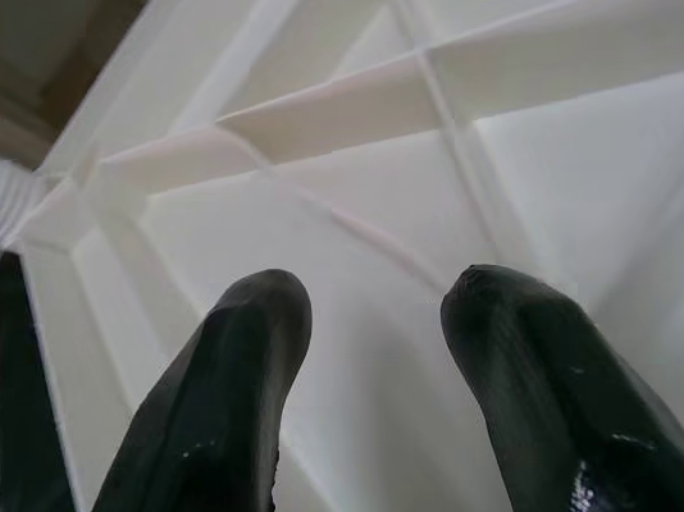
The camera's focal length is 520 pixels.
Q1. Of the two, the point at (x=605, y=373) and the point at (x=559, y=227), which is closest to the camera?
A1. point at (x=605, y=373)

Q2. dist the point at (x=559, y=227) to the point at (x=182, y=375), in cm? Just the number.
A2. 10

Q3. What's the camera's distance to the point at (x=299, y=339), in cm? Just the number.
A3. 10

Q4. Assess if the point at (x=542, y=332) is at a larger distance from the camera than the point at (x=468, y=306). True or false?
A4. false

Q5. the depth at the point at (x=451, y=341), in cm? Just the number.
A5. 10

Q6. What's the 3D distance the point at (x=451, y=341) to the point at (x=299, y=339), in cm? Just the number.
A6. 3

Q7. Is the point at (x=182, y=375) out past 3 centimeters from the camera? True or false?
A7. true

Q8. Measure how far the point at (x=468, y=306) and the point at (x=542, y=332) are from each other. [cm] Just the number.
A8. 2

